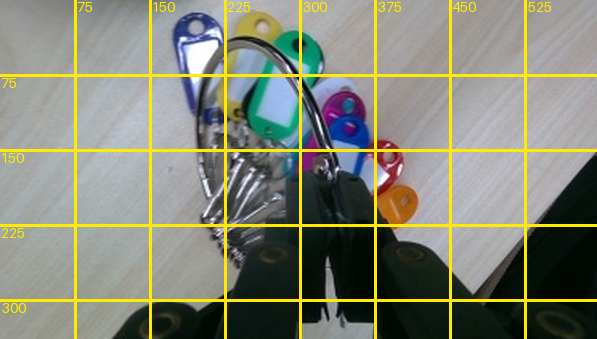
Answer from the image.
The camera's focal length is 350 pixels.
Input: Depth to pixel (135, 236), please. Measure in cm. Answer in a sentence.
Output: Relative to the camera, pixel (135, 236) sits at a depth of 15.6 cm.
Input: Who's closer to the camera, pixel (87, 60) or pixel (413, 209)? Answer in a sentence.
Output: Of pixel (87, 60) and pixel (413, 209), the lower depth value goes to pixel (87, 60).
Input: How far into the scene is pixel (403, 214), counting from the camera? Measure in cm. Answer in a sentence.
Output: The distance from the camera to pixel (403, 214) is 16.7 cm.
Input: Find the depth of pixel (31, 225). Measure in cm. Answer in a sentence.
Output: From the lens, pixel (31, 225) is about 14.9 cm away.
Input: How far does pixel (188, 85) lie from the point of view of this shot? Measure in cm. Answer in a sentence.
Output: Seen from the camera, pixel (188, 85) lies at a depth of 15.0 cm.
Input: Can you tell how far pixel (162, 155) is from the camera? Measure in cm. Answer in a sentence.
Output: In this image, the depth of pixel (162, 155) is roughly 15.4 cm.
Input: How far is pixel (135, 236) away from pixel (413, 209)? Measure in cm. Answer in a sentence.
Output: A straight line from pixel (135, 236) to pixel (413, 209) would be 13.1 cm long.
